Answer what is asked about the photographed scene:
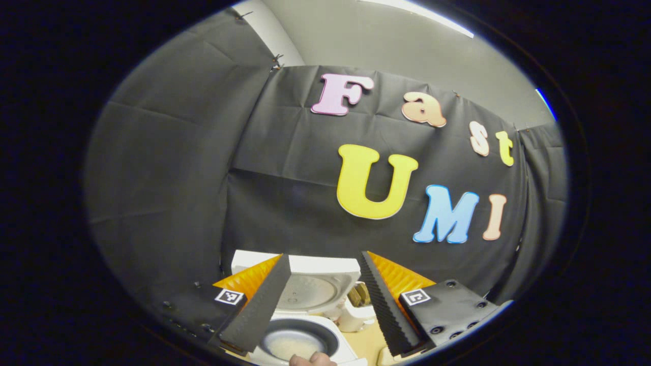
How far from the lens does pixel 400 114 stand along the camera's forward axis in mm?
752

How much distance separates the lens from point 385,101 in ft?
2.536

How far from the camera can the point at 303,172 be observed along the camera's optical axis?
0.780 metres

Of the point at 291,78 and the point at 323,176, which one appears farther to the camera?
the point at 291,78

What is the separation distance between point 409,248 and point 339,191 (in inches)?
18.89

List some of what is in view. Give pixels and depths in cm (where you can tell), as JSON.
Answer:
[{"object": "rice cooker", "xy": [300, 326]}, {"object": "toaster", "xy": [355, 307], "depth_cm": 41.1}]

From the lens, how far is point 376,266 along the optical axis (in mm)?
126

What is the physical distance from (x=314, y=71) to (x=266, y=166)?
33.22 inches

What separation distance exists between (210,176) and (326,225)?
0.641 metres

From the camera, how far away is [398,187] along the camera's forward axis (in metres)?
0.705

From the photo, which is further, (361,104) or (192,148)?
(361,104)

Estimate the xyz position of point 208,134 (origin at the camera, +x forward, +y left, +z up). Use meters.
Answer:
(0.598, 0.575, 0.281)

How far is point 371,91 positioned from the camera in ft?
2.622

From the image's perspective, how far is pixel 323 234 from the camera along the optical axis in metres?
0.732

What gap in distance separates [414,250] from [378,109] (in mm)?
867

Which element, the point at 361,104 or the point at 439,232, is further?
the point at 361,104

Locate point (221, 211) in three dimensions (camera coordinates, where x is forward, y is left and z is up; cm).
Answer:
(73.8, 57.2, -15.6)

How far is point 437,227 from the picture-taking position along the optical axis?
2.163 feet
